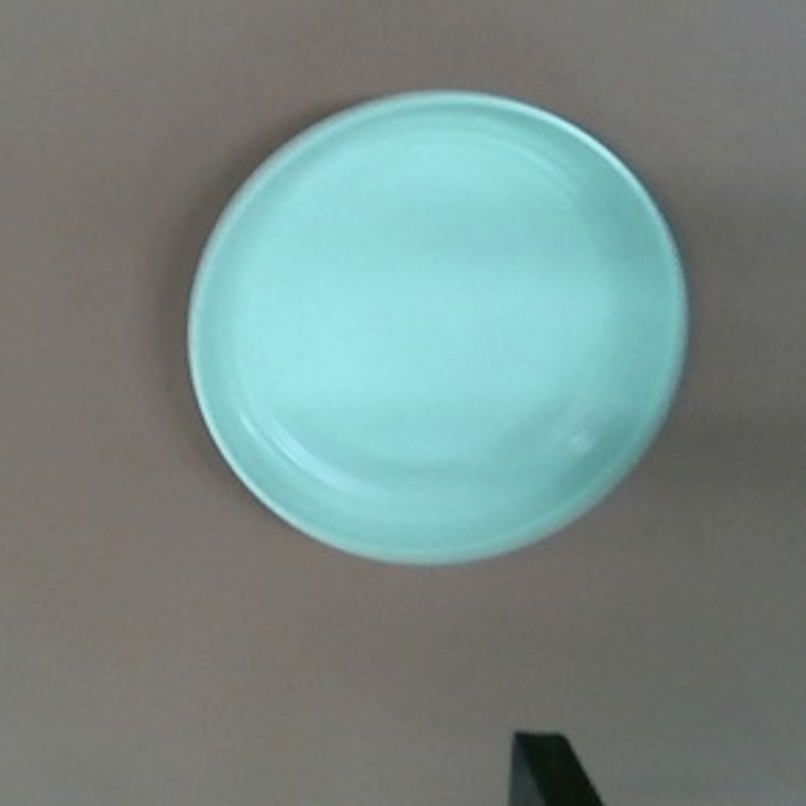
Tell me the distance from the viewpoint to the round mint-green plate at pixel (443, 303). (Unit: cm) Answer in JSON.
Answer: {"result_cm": 44.9}
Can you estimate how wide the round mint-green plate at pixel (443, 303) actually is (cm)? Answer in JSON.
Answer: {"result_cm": 19.9}
